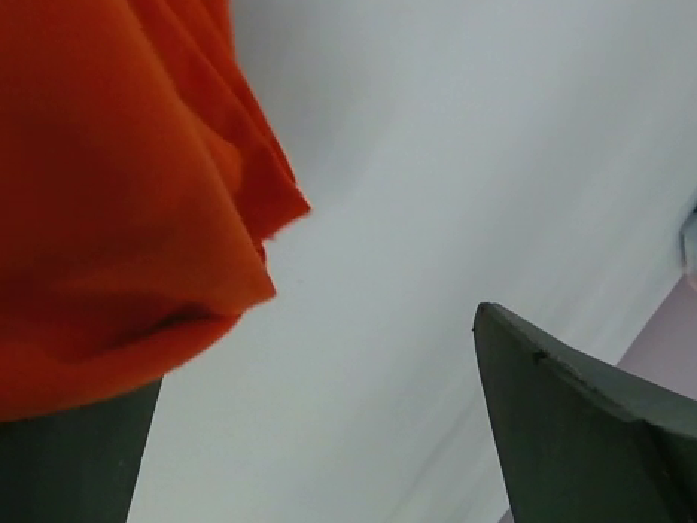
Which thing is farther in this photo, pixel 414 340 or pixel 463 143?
pixel 414 340

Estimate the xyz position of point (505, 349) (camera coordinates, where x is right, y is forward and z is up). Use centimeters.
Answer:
(3.4, 12.8, -1.9)

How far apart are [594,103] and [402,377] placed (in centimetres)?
16.1

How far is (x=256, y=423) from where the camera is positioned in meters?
0.217

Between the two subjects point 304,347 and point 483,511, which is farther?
point 483,511

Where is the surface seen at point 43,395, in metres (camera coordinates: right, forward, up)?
(-0.046, 0.087, -0.020)

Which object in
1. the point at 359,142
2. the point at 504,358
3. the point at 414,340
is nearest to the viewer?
the point at 504,358

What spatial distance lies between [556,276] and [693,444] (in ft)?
1.109

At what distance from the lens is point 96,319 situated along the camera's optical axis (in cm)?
10.3

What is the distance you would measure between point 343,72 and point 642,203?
36.9 cm

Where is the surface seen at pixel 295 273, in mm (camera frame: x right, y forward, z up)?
(-17, 183, -4)

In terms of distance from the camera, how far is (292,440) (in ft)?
0.806

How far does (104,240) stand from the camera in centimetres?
9.8

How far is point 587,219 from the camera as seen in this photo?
368 millimetres

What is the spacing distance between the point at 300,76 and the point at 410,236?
95mm

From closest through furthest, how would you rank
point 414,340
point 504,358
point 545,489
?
point 545,489, point 504,358, point 414,340

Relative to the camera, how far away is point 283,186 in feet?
0.467

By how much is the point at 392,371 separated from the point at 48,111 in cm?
21.9

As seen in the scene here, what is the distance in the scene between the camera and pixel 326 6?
0.443ft

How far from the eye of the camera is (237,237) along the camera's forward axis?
11.4cm

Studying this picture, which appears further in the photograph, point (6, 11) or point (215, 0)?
point (215, 0)

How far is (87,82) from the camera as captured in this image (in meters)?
0.086

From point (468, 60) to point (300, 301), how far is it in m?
0.095
